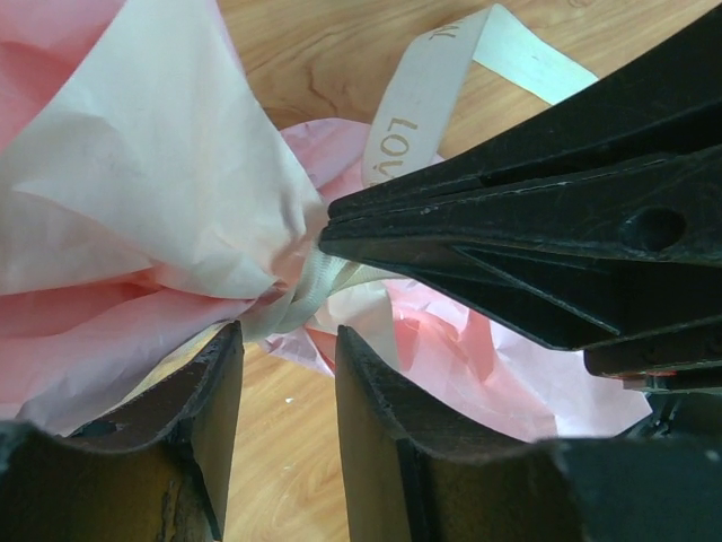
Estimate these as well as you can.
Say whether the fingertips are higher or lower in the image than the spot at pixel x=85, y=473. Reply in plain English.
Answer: The fingertips are higher in the image.
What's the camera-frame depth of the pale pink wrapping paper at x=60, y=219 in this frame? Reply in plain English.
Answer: It's 10.0 cm away.
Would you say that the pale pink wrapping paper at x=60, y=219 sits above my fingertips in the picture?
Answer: Yes.
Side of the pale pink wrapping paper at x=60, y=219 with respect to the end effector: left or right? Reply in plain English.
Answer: Looks like left.
